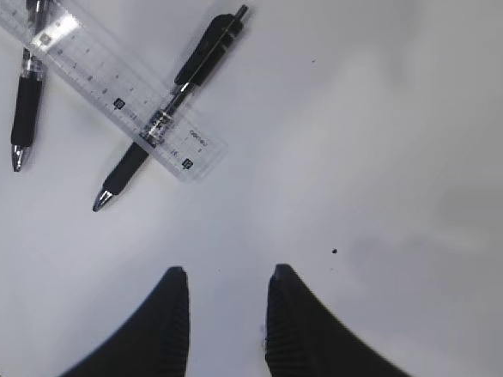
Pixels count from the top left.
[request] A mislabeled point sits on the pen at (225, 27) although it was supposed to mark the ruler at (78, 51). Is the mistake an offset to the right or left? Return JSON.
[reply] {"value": "right"}
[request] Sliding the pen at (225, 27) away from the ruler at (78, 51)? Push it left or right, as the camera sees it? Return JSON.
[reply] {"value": "right"}
